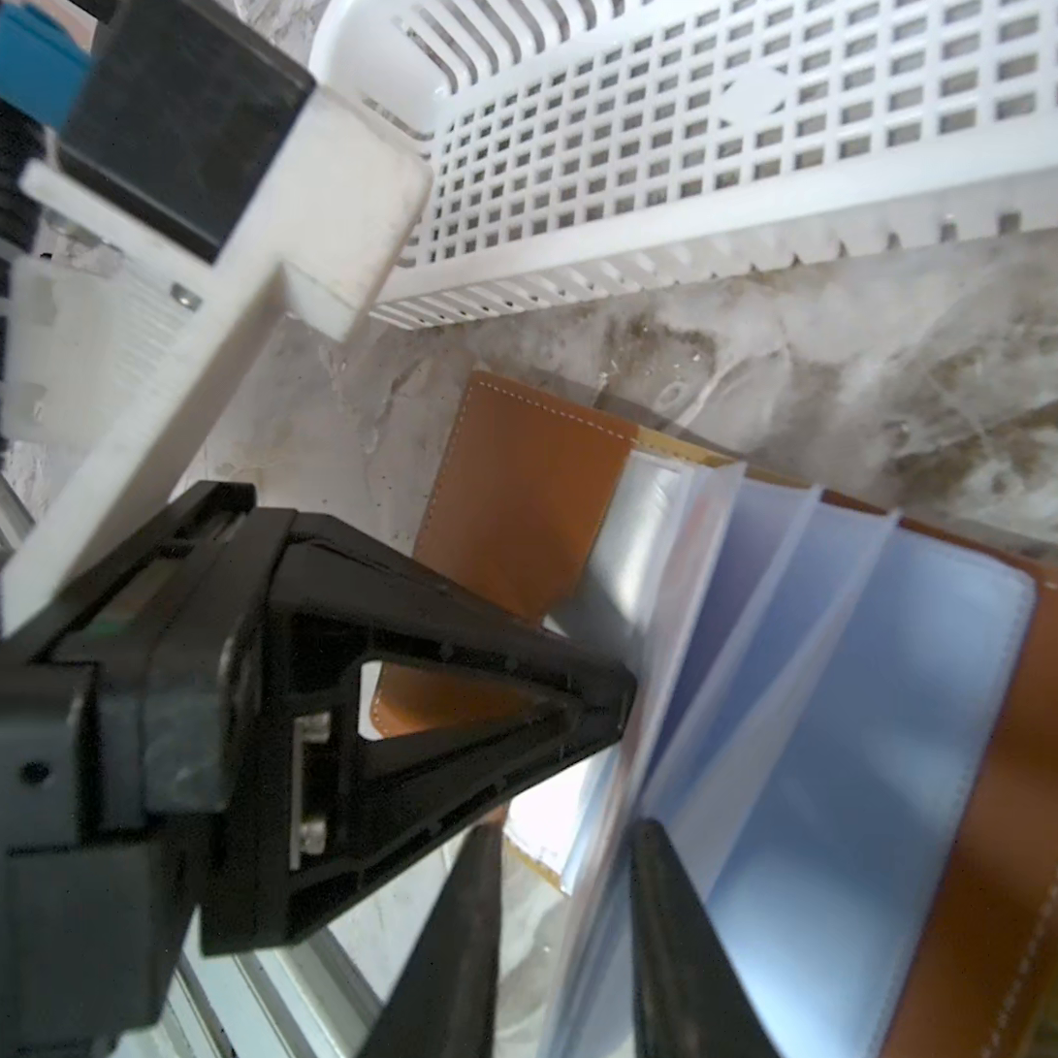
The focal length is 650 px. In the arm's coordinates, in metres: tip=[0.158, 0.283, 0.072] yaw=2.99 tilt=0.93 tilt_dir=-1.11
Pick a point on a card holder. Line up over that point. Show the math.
Card holder: at (524, 484)
Spot straight below the gripper: (697, 804)
Gap right in the picture ≈ -0.045 m
Gap up in the picture ≈ 0.068 m
Picture right, in the arm's axes = (cos(yaw), sin(yaw)) = (cos(2.99), sin(2.99)) = (-0.989, 0.151)
Picture up, in the arm's axes = (-sin(yaw), cos(yaw)) = (-0.151, -0.989)
Move = gap right × picture right + gap up × picture up = -0.045 × (-0.989, 0.151) + 0.068 × (-0.151, -0.989) = (0.034, -0.074) m
Target = tip + move = (0.158, 0.283) + (0.034, -0.074) = (0.192, 0.209) m
Length of the move = √(0.034² + (-0.074)²) = 0.081 m
Lined up before moving (within 0.02 m)? 0.081 ≥ 0.02, so no
